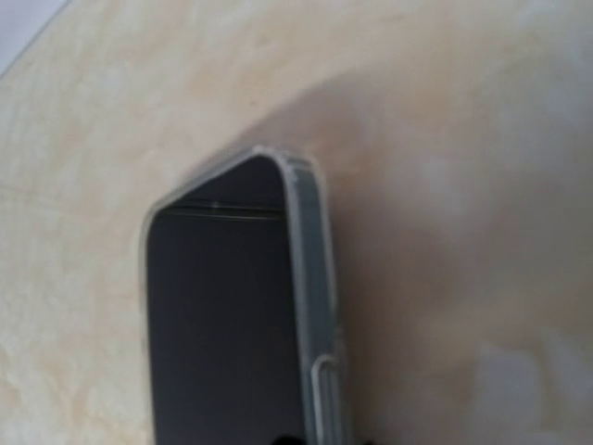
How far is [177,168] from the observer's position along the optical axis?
0.155 meters

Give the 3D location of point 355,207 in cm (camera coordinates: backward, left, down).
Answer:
(-11.0, -1.5, -0.4)

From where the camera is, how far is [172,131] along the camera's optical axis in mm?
160

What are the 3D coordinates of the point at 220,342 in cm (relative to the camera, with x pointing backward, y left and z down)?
(-12.2, 1.9, 3.1)

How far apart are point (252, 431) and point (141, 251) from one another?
0.248 ft

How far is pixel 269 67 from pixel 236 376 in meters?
0.087

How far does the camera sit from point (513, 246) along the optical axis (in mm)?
87

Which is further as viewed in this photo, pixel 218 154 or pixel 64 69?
pixel 64 69

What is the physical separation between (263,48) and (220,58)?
19mm

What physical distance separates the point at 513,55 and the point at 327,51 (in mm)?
50

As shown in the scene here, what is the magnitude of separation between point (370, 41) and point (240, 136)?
0.154 feet

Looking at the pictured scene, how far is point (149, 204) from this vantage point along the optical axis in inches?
6.40

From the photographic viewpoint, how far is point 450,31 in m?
0.101

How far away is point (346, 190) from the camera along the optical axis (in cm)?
11.3

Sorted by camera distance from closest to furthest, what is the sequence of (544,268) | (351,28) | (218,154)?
(544,268)
(351,28)
(218,154)

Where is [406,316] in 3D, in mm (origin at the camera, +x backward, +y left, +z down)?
(-99, -24, 20)

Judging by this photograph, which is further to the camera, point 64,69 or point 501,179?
point 64,69

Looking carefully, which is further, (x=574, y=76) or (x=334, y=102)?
(x=334, y=102)

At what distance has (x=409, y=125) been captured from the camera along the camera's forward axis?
0.343 feet

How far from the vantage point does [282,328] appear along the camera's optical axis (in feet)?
0.360

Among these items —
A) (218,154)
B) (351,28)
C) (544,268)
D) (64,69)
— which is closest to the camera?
(544,268)

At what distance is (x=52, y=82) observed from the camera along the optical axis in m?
0.241

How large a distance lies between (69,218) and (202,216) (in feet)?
0.336
